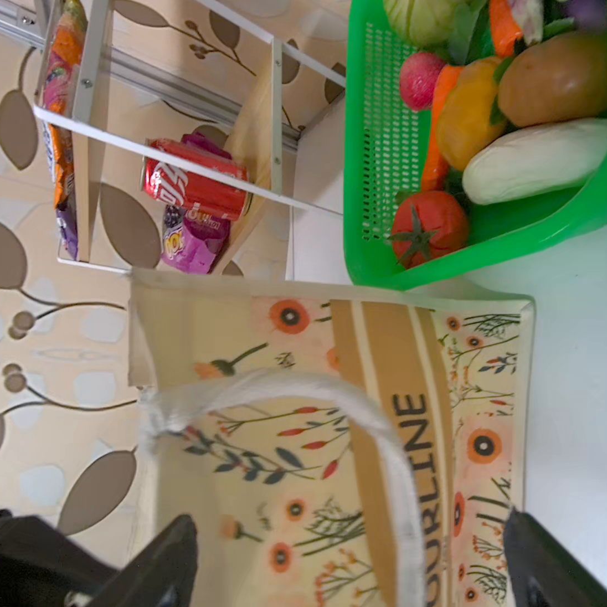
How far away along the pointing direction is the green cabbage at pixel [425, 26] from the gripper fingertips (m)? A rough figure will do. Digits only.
0.39
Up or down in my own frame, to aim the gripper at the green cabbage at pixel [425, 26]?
up
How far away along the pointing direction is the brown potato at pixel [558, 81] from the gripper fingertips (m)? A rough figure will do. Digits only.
0.23
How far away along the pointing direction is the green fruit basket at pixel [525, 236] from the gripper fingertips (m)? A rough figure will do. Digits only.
0.16
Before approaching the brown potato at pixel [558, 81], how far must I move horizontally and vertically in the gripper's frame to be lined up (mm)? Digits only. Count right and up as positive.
(+141, +111)
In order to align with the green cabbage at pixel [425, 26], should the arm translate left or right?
right
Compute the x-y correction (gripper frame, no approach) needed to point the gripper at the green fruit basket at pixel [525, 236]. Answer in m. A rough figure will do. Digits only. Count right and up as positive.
(+0.11, +0.03)
